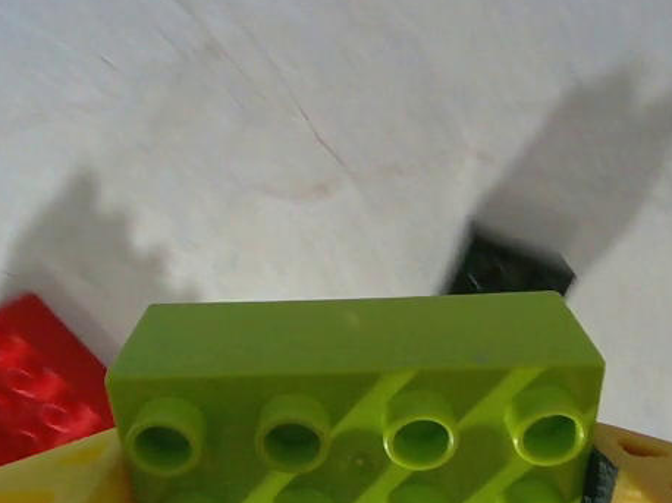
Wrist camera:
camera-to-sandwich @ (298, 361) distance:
not visible
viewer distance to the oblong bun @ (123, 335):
oblong bun not found
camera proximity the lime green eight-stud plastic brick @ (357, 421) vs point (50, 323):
the lime green eight-stud plastic brick @ (357, 421)
